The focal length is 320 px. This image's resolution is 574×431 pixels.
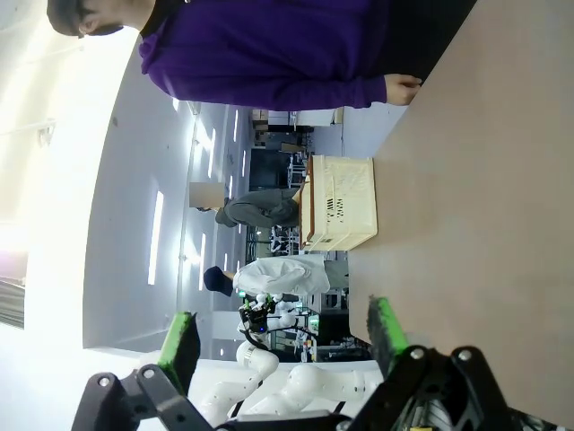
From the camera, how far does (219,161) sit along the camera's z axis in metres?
4.931

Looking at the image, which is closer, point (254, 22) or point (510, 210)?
point (510, 210)

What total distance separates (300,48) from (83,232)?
6.575 ft

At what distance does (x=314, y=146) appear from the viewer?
17.993 feet

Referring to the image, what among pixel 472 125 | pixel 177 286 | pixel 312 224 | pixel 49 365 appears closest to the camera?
pixel 472 125

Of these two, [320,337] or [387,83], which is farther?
[320,337]

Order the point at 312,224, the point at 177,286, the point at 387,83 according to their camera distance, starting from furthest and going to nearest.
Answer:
the point at 177,286 → the point at 312,224 → the point at 387,83

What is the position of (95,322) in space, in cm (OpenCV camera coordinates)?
(-141.6, 73.9, 203.7)

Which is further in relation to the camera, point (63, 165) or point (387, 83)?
point (63, 165)

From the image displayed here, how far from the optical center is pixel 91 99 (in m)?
2.201

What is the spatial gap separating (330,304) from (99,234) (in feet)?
6.757

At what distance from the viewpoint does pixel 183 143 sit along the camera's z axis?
3.759m

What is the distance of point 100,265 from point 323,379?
1959 millimetres

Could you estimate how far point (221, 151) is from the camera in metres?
4.964

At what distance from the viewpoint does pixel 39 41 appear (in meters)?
2.117

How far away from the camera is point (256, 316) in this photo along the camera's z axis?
1.285 m

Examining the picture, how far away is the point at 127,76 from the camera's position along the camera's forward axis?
2.404 meters

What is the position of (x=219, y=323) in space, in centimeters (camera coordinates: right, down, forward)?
(-93.1, 137.8, 423.8)

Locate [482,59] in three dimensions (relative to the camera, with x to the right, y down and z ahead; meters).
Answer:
(0.304, -0.253, 0.398)

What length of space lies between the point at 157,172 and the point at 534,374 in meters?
3.376

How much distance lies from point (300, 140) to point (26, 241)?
4.407 meters

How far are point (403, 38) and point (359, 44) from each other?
0.130 m

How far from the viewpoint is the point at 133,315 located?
2.607 meters
